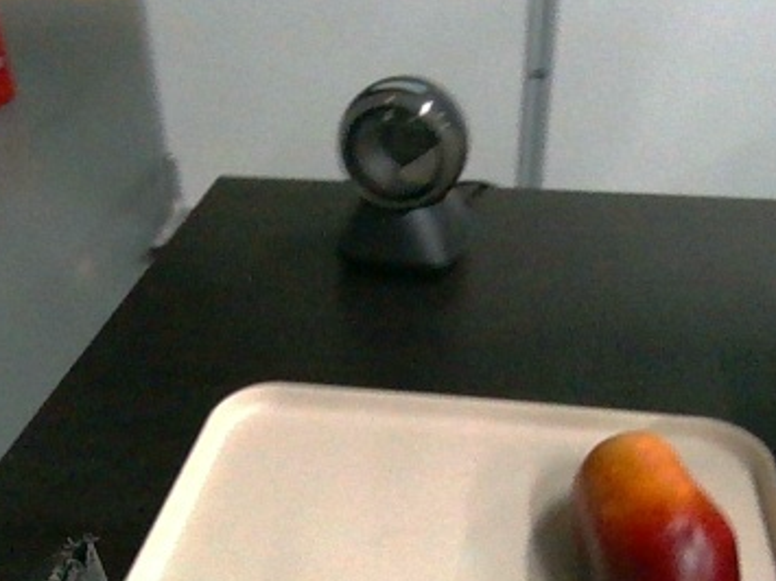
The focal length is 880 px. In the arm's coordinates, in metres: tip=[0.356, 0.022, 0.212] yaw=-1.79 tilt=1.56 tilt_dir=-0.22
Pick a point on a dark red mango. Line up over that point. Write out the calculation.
Dark red mango: at (661, 540)
Spot straight below the gripper: below the image
Offset right in the image ≈ 0.104 m
Offset up in the image ≈ 0.190 m
Image right, in the arm's axes = (cos(yaw), sin(yaw)) = (cos(-1.79), sin(-1.79)) = (-0.217, -0.976)
Image up, in the arm's axes = (-sin(yaw), cos(yaw)) = (0.976, -0.217)
Move = offset right · image right + offset up · image up = 0.104 · (-0.217, -0.976) + 0.190 · (0.976, -0.217) = (0.163, -0.143) m
New position = tip + move = (0.356, 0.022) + (0.163, -0.143) = (0.519, -0.121) m
Length of the move = √(0.163² + (-0.143)²) = 0.217 m
Lined up before the move (within 0.02 m)? 0.217 ≥ 0.02, so no
